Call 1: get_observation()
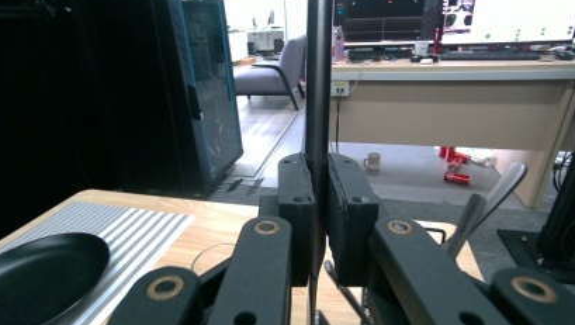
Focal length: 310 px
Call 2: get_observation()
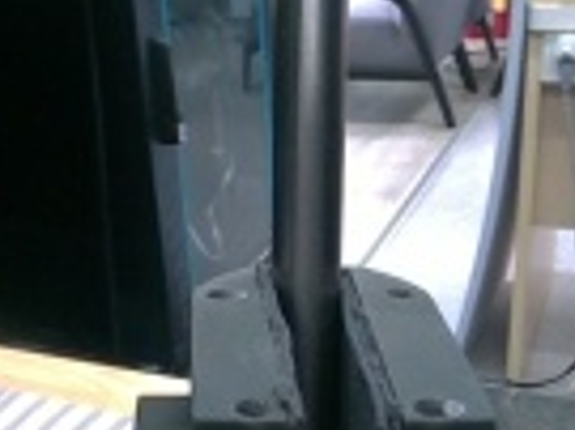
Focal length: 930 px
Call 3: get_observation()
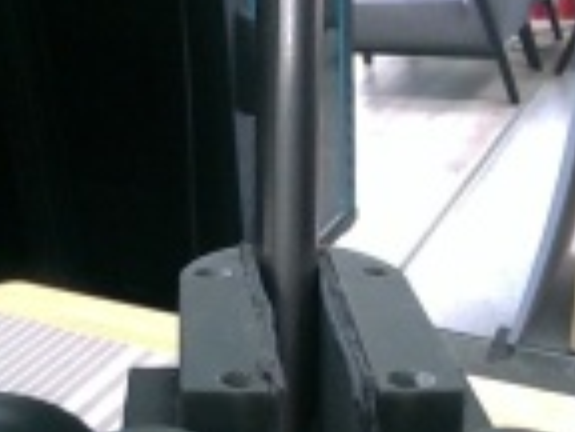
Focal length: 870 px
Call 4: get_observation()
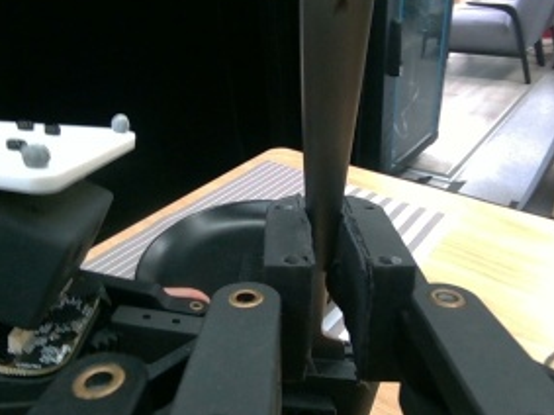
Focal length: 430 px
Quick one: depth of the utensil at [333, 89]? 0.07 m
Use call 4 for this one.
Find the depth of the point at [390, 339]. 0.08 m
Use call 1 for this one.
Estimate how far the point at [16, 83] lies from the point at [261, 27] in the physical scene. 4.06 m
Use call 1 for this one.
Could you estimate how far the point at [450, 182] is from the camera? 1.90 m
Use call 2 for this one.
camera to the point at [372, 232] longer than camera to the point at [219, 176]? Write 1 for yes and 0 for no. 1
